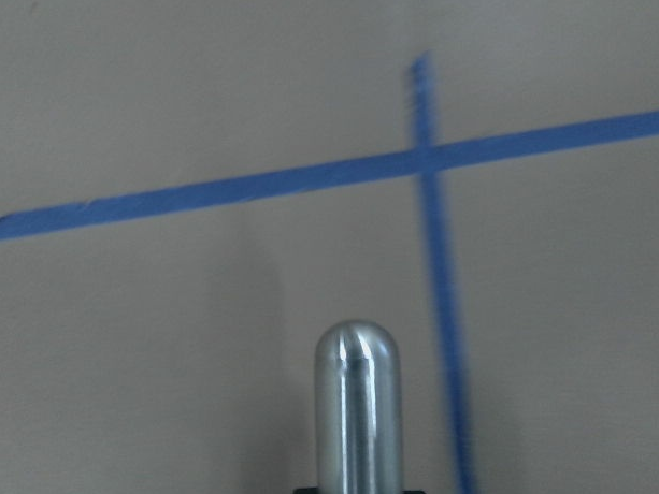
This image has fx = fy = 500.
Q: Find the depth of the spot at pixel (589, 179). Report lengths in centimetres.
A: 20.5 centimetres
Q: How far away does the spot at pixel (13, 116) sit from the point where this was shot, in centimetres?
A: 19.4 centimetres
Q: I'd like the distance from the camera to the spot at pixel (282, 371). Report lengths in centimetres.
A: 19.7 centimetres
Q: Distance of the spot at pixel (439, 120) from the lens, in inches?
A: 8.0 inches
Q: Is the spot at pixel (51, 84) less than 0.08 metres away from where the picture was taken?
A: Nope
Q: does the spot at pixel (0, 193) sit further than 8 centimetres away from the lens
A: Yep
